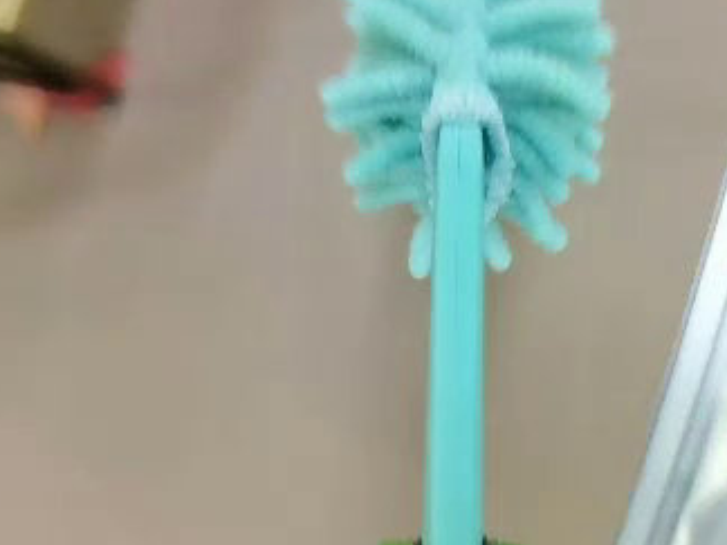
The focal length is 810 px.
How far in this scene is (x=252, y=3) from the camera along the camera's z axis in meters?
0.512

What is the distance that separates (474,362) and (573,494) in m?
0.395

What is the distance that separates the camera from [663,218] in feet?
1.613

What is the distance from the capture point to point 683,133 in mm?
489

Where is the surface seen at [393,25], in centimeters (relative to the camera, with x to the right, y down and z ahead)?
(0.6, -5.3, 16.9)

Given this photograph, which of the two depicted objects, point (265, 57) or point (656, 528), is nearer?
point (265, 57)

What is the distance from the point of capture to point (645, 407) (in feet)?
1.619

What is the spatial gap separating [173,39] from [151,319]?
18.4cm

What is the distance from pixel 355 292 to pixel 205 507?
0.174 metres

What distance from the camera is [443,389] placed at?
0.458 ft

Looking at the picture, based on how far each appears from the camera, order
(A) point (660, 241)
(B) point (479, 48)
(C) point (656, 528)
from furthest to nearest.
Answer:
(C) point (656, 528) → (A) point (660, 241) → (B) point (479, 48)

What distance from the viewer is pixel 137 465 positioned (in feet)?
1.715

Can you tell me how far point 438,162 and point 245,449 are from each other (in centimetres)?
39.7

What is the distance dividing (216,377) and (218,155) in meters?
0.142

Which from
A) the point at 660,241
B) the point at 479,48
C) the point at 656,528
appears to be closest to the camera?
the point at 479,48

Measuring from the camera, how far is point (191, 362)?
519 millimetres

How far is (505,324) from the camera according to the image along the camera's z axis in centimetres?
50.1

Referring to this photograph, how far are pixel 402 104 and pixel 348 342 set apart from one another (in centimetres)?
34.9

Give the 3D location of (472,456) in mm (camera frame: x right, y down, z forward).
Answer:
(18, 31, 135)

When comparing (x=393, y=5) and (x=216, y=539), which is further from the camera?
(x=216, y=539)

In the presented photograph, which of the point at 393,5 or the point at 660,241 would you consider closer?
the point at 393,5

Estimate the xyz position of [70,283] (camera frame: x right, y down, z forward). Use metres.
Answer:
(-0.197, 0.004, 0.526)

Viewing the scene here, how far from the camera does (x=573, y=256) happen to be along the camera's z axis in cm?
49.7
